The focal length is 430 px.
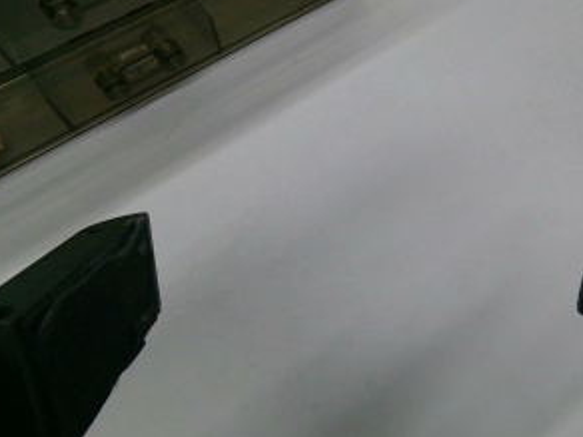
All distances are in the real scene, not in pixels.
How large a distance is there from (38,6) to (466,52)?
0.539 ft

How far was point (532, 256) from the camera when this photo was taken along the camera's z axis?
0.143 metres

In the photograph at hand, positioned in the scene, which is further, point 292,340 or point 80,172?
point 80,172

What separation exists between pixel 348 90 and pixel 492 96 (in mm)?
61

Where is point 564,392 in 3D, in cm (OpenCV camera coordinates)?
(8.3, 5.3, 12.3)

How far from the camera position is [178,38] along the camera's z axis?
18.3cm

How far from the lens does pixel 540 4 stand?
198mm

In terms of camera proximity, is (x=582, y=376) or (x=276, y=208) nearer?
(x=582, y=376)

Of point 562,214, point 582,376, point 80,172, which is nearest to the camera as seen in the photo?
point 582,376

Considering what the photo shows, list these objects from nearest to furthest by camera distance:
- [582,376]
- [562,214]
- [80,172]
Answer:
[582,376] → [562,214] → [80,172]

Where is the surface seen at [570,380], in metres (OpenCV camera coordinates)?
(0.086, 0.050, 0.124)

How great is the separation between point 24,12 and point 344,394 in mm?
157

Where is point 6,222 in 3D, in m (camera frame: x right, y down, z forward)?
(-0.106, 0.002, 0.174)

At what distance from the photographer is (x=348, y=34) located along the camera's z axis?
0.201 m

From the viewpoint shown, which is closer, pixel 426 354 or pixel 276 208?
pixel 426 354

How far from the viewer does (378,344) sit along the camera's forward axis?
13.6 centimetres

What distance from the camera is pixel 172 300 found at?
5.98 inches

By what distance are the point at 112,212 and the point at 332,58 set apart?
0.113 m

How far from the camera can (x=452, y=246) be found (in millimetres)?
148

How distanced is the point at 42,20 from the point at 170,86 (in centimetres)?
5.4

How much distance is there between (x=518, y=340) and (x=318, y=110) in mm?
116

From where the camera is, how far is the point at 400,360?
0.133 meters

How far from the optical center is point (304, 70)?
0.193m
